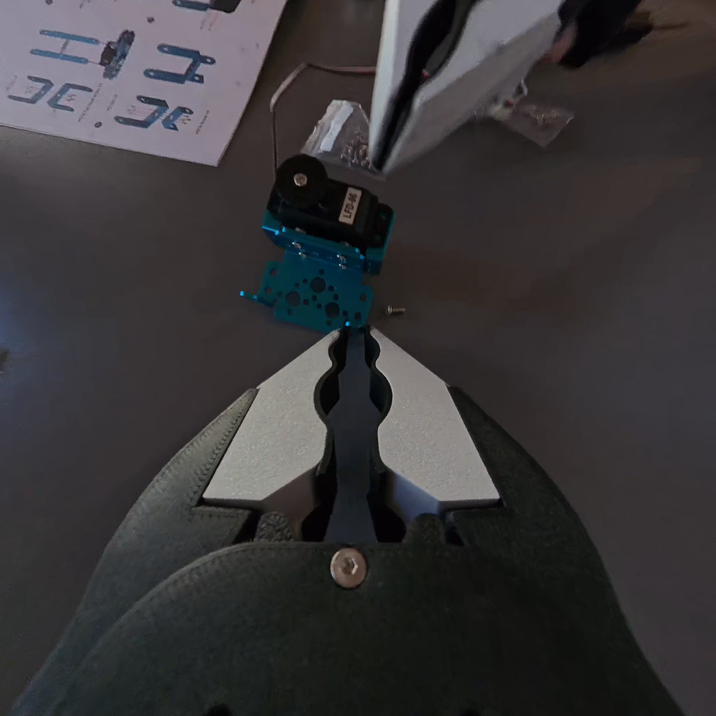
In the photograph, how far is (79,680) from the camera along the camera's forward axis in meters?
0.040

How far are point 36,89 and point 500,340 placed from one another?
36.2cm

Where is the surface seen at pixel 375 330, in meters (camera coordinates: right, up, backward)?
(0.008, 0.012, -0.130)

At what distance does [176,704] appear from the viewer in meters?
0.038

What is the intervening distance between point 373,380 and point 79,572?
0.151 meters

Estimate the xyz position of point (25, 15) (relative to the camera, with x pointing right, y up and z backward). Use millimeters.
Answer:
(-256, 263, -231)

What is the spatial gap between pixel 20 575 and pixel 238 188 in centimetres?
22.0

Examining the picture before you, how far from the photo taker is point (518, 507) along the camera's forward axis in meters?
0.062

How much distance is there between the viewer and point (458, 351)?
155 millimetres

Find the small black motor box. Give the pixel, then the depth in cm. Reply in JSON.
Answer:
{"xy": [329, 205], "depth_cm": 12.5}

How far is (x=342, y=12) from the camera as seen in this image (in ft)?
0.787

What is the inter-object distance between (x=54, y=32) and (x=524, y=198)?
0.365 meters

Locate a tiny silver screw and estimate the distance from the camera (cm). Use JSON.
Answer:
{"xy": [396, 310], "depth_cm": 15.9}

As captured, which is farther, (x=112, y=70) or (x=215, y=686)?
(x=112, y=70)

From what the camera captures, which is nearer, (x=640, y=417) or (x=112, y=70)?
(x=640, y=417)

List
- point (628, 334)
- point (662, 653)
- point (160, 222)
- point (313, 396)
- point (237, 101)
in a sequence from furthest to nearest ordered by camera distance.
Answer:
point (237, 101)
point (160, 222)
point (628, 334)
point (662, 653)
point (313, 396)

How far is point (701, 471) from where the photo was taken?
135 mm

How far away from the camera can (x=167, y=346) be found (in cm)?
15.9

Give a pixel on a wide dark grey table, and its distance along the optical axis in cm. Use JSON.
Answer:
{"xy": [542, 348], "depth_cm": 15.5}

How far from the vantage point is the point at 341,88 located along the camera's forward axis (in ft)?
0.704
